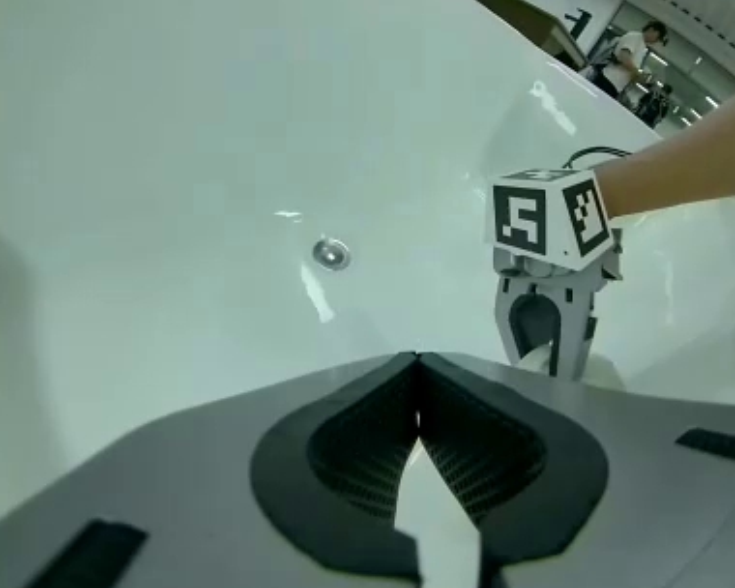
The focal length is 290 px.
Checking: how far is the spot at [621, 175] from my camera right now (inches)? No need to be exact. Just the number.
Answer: 8
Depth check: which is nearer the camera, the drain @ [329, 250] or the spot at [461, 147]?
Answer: drain @ [329, 250]
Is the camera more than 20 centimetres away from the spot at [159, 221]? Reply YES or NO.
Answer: YES
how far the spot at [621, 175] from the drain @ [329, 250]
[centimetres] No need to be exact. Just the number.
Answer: 44
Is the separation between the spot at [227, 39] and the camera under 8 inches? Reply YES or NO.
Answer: NO
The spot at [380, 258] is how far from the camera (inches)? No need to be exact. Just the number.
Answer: 21
